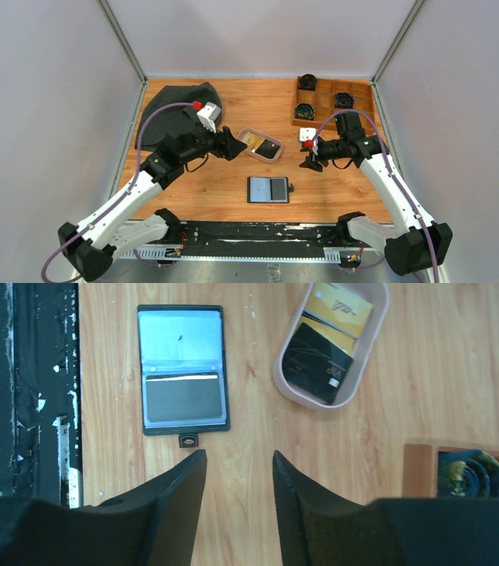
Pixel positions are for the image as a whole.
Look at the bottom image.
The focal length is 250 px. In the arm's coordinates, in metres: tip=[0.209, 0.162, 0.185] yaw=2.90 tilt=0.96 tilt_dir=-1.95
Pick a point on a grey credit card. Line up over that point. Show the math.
Grey credit card: pixel (183, 398)
Going straight down, the gripper lands at: (216, 450)
Gap right in the picture ≈ -0.040 m
Gap up in the picture ≈ 0.061 m
Picture right, in the arm's axes = (cos(yaw), sin(yaw)) = (cos(2.90), sin(2.90)) = (-0.971, 0.239)
Picture up, in the arm's axes = (-sin(yaw), cos(yaw)) = (-0.239, -0.971)
Move = gap right × picture right + gap up × picture up = -0.040 × (-0.971, 0.239) + 0.061 × (-0.239, -0.971) = (0.024, -0.069) m
Target = tip + move = (0.209, 0.162) + (0.024, -0.069) = (0.233, 0.093) m
Length of the move = √(0.024² + (-0.069)²) = 0.073 m
Lined up already (within 0.02 m)? 0.073 ≥ 0.02, so no
